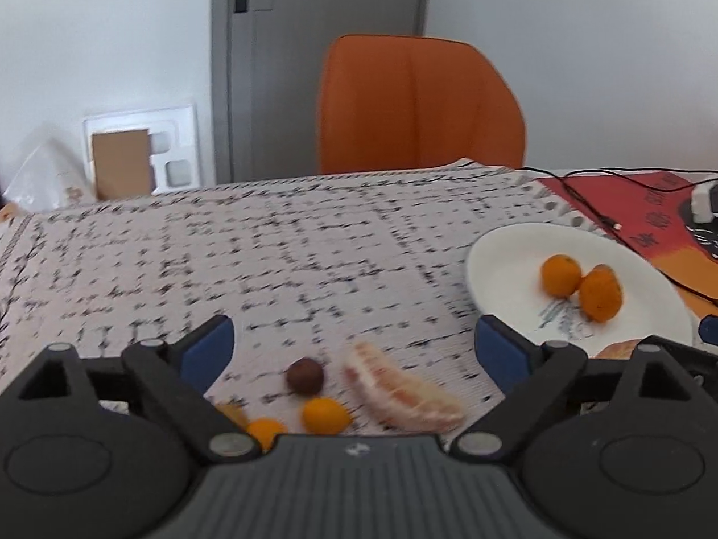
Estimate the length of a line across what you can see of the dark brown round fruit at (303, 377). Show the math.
Actual span ≈ 2.4 cm
Endpoints: (284, 377), (325, 377)
Span in pixels = 325 − 284 = 41 px
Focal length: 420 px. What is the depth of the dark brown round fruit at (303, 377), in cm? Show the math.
Distance from the camera = focal length × actual span / span in pixels = 420 × 2.4 / 41 = 24.6 cm
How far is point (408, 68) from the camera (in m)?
0.816
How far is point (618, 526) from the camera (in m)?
0.036
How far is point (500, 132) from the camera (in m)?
0.846
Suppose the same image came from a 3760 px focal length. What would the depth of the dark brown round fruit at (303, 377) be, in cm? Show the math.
Distance from the camera = focal length × actual span / span in pixels = 3760 × 2.4 / 41 = 220.1 cm
